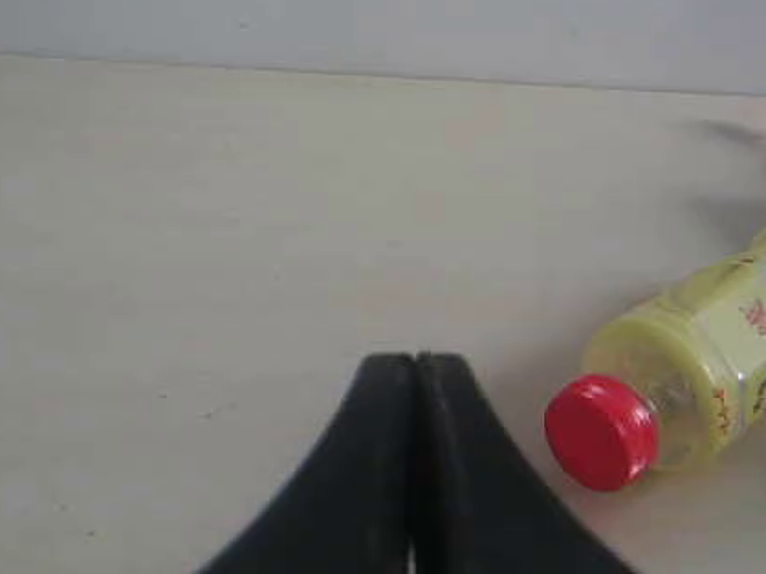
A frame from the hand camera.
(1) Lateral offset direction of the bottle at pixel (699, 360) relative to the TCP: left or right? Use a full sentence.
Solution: Compared with the jaws, the bottle at pixel (699, 360) is off to the right.
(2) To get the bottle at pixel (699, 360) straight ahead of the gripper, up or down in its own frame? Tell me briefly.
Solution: Shift down.
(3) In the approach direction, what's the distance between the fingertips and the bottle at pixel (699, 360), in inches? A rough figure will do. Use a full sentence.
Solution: The approach-axis offset between the TCP and the bottle at pixel (699, 360) is 8 inches.
